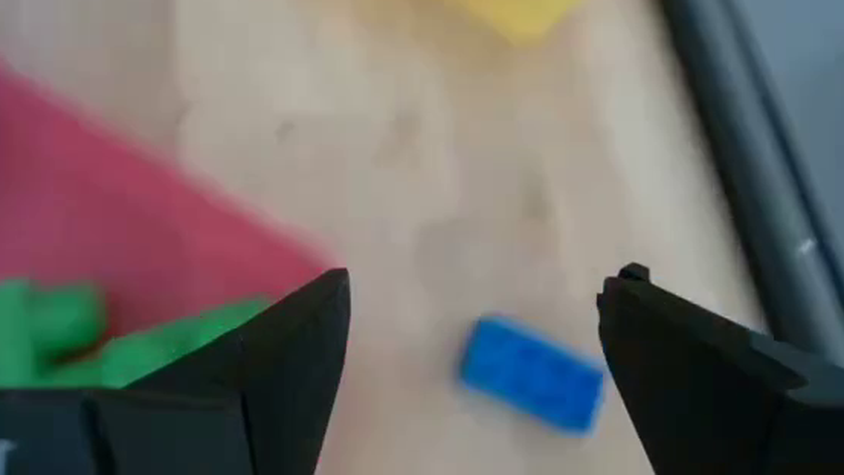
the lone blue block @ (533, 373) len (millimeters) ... 66
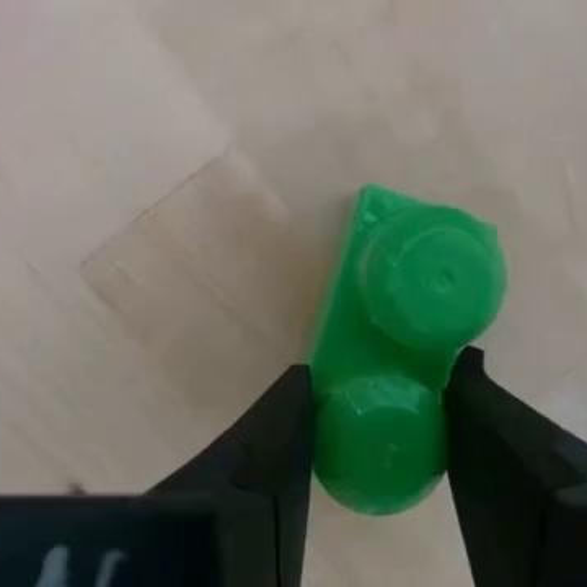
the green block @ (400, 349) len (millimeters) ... 57
